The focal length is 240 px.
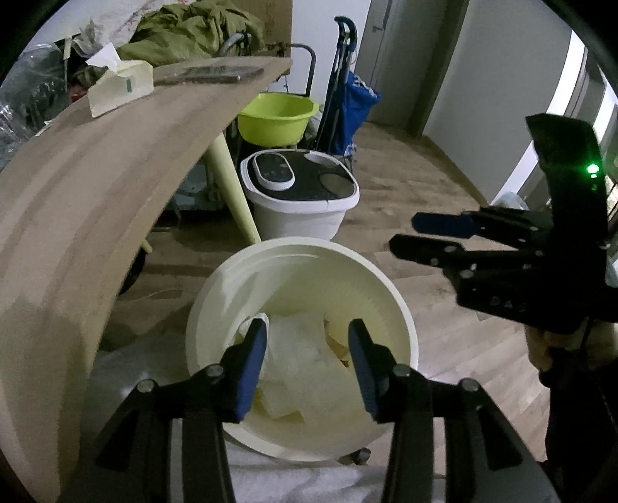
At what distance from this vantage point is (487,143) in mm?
1328

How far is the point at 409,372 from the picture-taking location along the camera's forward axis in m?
0.075

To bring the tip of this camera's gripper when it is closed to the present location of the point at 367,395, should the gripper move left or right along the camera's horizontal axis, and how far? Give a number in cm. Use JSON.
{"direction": "right", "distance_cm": 2.4}

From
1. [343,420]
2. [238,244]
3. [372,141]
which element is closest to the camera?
[343,420]

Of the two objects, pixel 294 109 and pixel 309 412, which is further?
pixel 294 109

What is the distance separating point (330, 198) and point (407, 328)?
563 millimetres

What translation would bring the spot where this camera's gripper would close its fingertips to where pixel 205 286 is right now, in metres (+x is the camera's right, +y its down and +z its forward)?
(-0.096, -0.013, 0.082)

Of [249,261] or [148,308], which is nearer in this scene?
[249,261]

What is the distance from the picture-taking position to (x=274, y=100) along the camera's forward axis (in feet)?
3.233

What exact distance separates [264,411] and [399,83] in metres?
2.633

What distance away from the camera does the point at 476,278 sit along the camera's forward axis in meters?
0.094

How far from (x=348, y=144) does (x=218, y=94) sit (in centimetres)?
111.4

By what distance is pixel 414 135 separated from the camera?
2.089m

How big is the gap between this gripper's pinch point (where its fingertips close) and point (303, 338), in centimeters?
18.4

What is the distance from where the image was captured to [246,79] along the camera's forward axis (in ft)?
0.751

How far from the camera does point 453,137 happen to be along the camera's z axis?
1.675 m

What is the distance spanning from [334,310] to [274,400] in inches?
5.85

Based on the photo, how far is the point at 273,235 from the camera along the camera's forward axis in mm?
846

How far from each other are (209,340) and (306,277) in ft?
0.482

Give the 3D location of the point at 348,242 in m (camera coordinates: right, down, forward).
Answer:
(0.199, -0.099, 1.064)

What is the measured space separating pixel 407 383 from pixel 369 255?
1.004 meters

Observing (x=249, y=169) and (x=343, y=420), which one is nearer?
(x=343, y=420)

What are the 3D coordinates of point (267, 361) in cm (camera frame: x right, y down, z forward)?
(-5.1, 12.9, 29.3)

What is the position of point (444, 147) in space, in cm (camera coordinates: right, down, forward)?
(136.5, -113.1, 182.1)

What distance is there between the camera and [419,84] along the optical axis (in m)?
1.694

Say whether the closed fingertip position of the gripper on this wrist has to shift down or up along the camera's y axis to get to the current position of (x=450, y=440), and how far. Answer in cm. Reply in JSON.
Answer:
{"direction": "down", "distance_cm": 2.4}

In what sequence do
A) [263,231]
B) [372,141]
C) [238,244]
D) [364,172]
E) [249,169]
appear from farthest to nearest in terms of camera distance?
[372,141]
[364,172]
[238,244]
[263,231]
[249,169]
